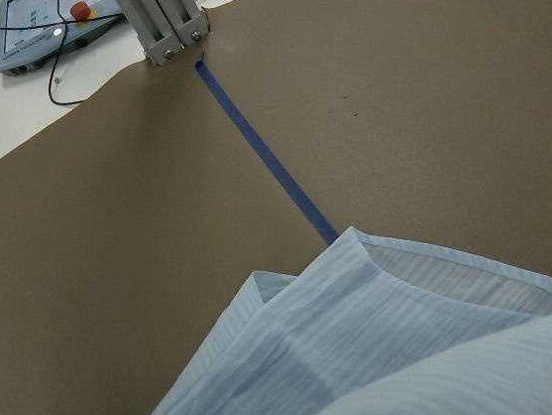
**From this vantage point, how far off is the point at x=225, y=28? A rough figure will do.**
About 18 inches from the camera.

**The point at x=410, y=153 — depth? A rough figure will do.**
I'd estimate 13 inches.

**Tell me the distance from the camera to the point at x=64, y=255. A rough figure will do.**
The point at x=64, y=255 sits about 15 inches away.

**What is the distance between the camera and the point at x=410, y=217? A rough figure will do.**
Depth: 12 inches.

